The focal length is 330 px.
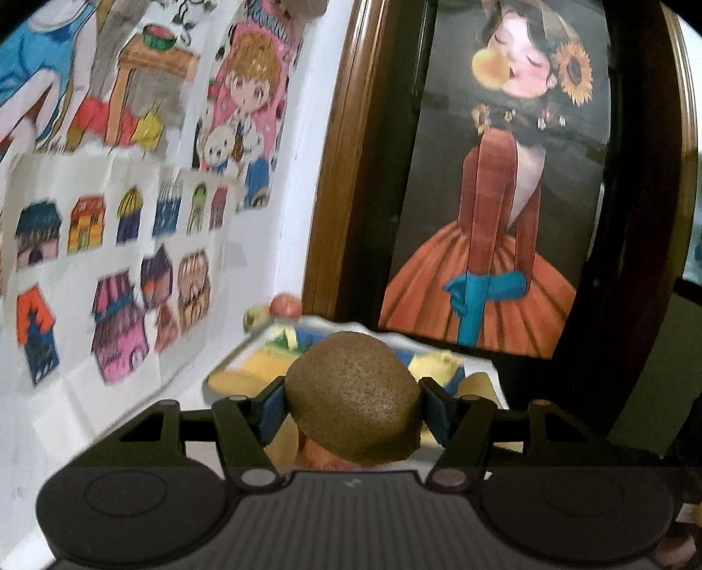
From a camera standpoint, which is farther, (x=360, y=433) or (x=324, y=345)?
(x=324, y=345)

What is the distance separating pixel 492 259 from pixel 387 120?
0.479m

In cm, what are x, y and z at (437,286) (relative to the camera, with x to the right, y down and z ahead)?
(23.7, -4.9, 89.5)

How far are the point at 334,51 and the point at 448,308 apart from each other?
0.740 m

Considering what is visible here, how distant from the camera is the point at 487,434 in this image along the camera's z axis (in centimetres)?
7.7

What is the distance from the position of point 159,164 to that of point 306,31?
18.05 inches

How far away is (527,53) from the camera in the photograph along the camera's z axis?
0.636 meters

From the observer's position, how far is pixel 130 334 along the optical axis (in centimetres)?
28.2

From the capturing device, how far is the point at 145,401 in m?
0.325

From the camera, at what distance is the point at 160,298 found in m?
0.323

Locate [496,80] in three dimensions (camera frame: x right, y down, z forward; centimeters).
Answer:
(39.9, -62.8, 68.5)

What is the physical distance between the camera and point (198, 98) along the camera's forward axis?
0.955 feet

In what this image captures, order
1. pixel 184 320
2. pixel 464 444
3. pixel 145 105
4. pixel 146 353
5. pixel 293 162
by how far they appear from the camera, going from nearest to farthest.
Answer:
pixel 464 444
pixel 145 105
pixel 146 353
pixel 184 320
pixel 293 162

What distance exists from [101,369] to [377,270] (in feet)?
2.451

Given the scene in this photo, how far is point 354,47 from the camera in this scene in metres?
0.529

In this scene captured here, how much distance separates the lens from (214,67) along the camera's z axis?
0.961 ft

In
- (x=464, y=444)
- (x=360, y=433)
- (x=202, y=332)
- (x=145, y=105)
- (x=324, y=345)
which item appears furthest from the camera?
(x=202, y=332)

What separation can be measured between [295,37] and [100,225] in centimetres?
48.7

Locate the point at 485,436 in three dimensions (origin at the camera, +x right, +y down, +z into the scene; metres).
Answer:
(0.035, 0.035, 0.076)

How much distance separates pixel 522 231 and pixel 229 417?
0.919 metres

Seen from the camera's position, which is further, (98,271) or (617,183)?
(617,183)

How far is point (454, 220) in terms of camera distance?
83.0 centimetres
